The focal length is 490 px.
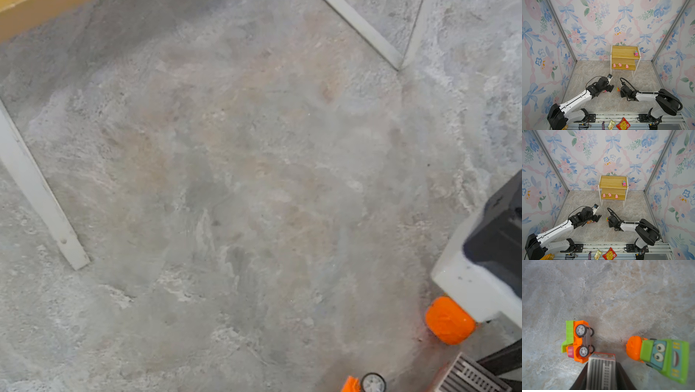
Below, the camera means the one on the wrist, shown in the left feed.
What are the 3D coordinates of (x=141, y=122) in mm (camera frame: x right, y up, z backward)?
(-93, 50, -385)

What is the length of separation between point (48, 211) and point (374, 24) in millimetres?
305

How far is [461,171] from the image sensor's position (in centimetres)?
36.3

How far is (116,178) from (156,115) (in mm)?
60

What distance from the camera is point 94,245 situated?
0.326m

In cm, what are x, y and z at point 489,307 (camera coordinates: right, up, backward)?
(8.2, -3.9, -18.2)

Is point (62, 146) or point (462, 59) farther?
point (462, 59)

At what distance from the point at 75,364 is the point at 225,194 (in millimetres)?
145

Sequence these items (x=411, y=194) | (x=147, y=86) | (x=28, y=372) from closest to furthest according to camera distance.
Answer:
(x=28, y=372) → (x=411, y=194) → (x=147, y=86)

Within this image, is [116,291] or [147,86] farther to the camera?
[147,86]

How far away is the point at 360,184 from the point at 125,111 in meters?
0.184

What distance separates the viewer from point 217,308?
30.3 centimetres

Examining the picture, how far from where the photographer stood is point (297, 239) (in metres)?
0.331

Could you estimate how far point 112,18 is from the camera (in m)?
0.446

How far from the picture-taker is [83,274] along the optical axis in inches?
12.37

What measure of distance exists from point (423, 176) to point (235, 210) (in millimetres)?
132

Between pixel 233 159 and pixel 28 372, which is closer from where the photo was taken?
pixel 28 372

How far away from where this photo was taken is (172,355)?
0.285 meters

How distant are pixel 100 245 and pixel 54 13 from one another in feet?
0.509

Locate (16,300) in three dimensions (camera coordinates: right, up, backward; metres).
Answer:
(-0.158, -0.064, -0.302)

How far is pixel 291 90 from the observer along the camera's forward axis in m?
0.403

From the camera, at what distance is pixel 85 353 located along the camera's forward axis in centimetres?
28.4

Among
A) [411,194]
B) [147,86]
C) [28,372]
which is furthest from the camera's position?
[147,86]
